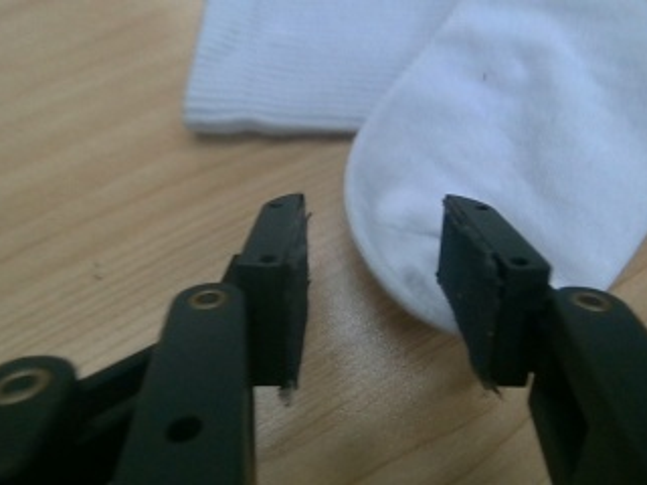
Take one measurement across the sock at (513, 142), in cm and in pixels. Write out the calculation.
Physical size ≈ 8.3 cm
Edges: (409, 67), (643, 237)
Size in pixels = √((643 - 409)² + (237 - 67)²) = 289 px
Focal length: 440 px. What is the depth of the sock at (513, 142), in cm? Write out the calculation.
Distance from the camera = focal length · physical size / size in pixels = 440 · 8.3 / 289 = 12.6 cm
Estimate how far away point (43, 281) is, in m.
0.13
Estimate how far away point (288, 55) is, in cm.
15.6
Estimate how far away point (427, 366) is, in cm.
11.4
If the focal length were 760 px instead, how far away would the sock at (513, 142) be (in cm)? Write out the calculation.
Distance from the camera = focal length · physical size / size in pixels = 760 · 8.3 / 289 = 21.8 cm
